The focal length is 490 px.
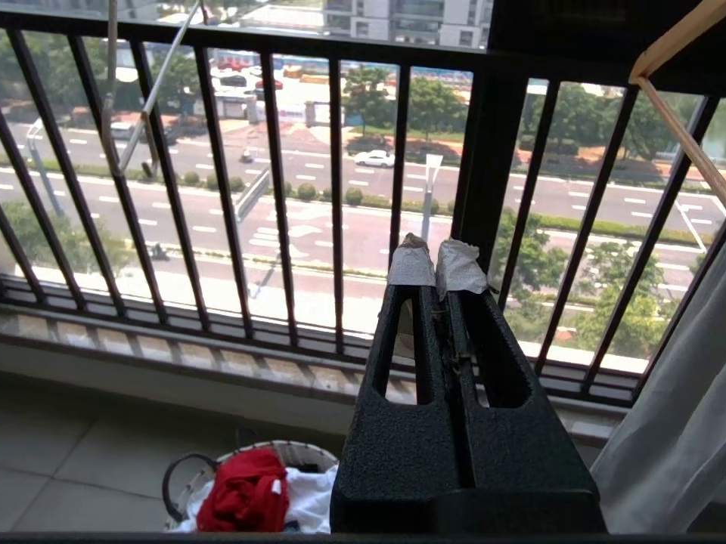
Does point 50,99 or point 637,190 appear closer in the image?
point 637,190

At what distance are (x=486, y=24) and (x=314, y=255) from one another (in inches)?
24.68

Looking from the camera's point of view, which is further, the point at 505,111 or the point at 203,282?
the point at 203,282

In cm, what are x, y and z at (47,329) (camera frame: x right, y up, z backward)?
(-89.0, -16.3, -143.4)

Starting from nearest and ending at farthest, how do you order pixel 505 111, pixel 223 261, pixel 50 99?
pixel 505 111 < pixel 50 99 < pixel 223 261

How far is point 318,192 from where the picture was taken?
3.498ft

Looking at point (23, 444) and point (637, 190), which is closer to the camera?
point (637, 190)

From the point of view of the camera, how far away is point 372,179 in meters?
1.017

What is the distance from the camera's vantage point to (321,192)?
1.065 m

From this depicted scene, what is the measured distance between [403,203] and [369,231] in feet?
0.362

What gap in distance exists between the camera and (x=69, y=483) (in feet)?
4.460

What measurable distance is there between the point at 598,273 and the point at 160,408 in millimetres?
1280

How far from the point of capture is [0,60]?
1.041m

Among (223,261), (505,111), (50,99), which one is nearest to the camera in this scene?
(505,111)

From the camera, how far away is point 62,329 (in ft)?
4.696

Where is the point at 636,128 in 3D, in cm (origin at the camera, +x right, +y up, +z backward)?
(46.9, 24.7, -81.0)

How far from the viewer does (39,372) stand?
157.4cm

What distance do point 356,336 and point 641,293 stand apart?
0.685 m

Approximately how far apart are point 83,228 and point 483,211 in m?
1.035

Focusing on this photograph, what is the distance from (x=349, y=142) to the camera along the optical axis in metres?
0.974

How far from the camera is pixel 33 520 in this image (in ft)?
4.211

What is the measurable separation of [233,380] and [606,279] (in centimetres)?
95.7

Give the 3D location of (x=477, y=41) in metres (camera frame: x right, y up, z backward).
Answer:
(0.189, 0.379, -0.794)
